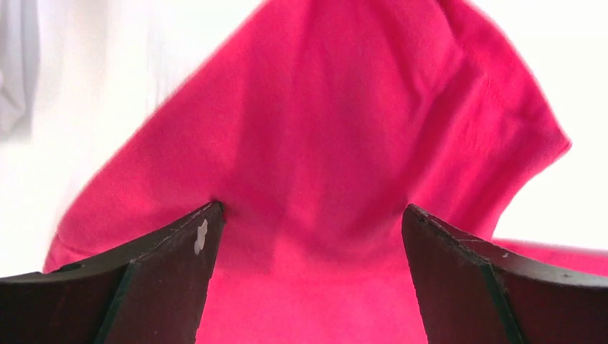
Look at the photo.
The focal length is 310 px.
Input: Is the cloth seen at (363, 109) still farther away than 20 millimetres along the line the tool tip is pointing?
Output: yes
Input: Which direction and how far sideways to align the fingertips with the cloth seen at (363, 109)?
Output: right 25 millimetres
